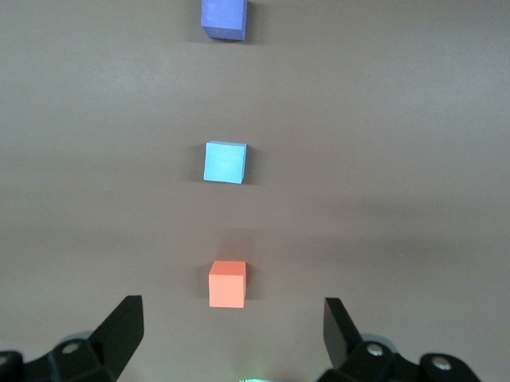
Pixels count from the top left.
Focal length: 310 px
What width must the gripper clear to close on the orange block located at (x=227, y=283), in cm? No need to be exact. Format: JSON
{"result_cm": 6}

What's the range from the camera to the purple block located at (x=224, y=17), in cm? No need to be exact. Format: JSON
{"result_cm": 44}

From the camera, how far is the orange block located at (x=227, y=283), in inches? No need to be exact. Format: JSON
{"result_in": 21}

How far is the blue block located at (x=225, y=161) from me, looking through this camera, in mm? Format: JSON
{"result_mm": 489}

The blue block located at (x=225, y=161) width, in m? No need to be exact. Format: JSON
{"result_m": 0.06}

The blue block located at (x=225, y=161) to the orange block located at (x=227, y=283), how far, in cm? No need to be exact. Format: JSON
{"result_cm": 21}

